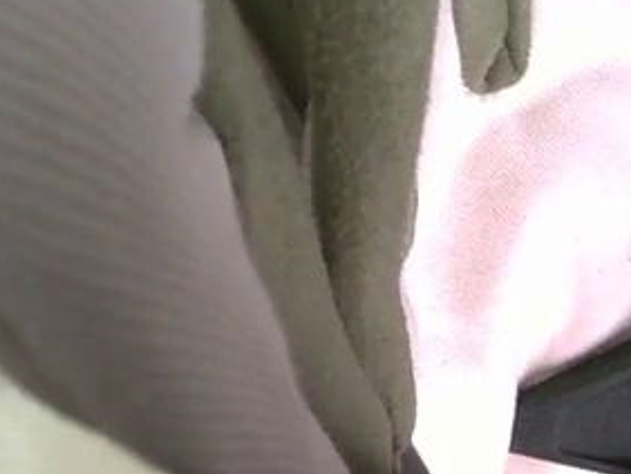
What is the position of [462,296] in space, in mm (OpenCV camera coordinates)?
(26, 10, 152)

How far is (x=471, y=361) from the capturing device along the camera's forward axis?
15.9 cm

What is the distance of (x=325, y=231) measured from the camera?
10.1 centimetres

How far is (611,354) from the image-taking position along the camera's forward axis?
17.9cm

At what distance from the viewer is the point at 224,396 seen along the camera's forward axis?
0.223 ft

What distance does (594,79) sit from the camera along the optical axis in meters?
0.145

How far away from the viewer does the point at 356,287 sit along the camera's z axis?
3.99 inches

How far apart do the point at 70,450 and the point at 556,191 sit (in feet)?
0.683

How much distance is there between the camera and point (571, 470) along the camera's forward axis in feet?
0.671

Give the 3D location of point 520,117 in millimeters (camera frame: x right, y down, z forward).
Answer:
(33, -19, 144)

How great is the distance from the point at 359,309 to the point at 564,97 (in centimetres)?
6.3

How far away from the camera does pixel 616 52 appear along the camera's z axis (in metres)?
0.145

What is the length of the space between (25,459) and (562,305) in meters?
0.194

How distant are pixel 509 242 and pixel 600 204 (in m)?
0.019

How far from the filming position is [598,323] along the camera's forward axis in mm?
172

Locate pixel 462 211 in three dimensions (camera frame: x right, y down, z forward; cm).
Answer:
(2.5, -0.4, 14.7)
